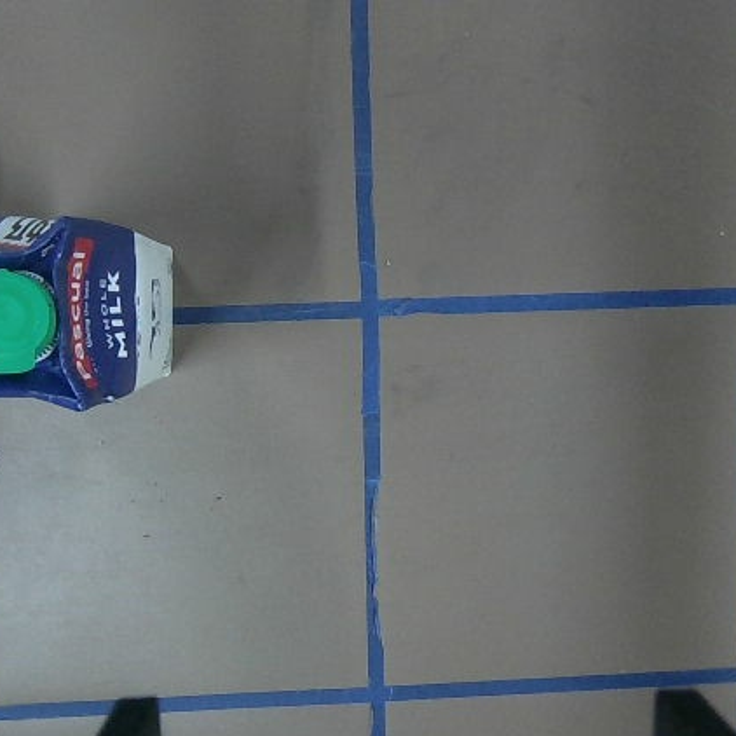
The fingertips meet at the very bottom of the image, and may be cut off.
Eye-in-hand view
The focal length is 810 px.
Distance, please: fingertips to the milk @ (25, 323). Use metres. Roughly is fine. Answer in a sentence.
The gap from the gripper tips to the milk @ (25, 323) is around 0.19 m.
